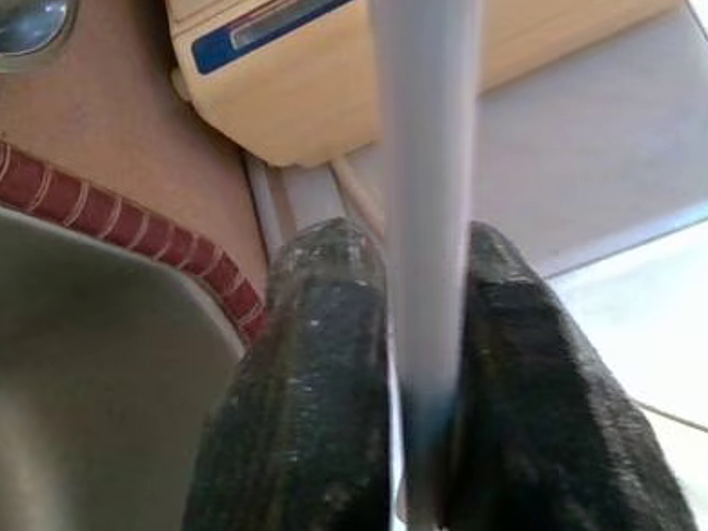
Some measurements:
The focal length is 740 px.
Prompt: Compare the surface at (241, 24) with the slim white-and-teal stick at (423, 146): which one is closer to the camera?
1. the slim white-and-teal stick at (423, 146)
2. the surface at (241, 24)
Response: 1

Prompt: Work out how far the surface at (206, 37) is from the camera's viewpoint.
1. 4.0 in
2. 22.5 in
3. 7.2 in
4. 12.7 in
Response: 4

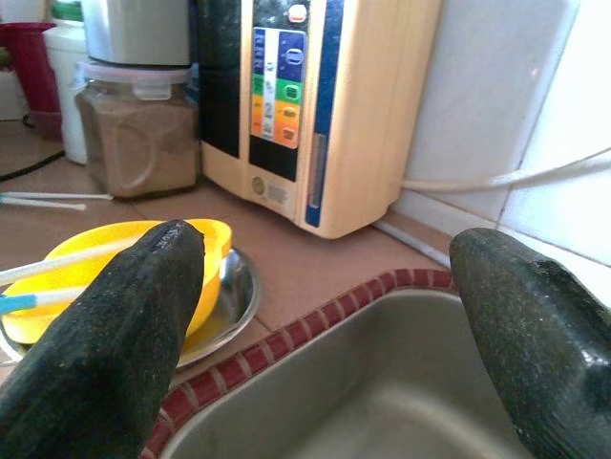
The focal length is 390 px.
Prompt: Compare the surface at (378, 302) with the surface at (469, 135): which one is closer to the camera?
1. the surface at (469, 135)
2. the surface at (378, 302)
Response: 2

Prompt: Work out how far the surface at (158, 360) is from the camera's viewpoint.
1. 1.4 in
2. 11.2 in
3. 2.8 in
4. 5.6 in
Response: 3

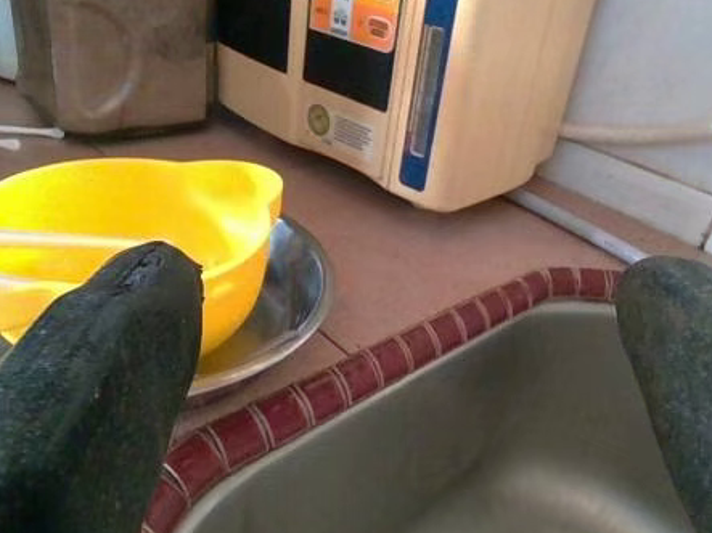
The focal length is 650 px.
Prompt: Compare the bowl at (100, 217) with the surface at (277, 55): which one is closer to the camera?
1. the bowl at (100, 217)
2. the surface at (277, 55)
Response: 1

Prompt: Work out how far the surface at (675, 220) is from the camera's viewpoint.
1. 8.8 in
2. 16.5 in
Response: 2

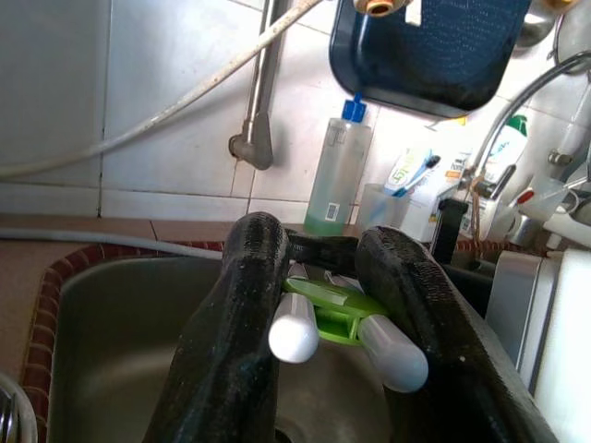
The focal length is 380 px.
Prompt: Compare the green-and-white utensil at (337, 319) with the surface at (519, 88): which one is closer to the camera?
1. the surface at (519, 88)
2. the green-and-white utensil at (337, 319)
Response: 2

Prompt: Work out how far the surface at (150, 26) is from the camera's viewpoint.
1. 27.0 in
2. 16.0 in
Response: 2

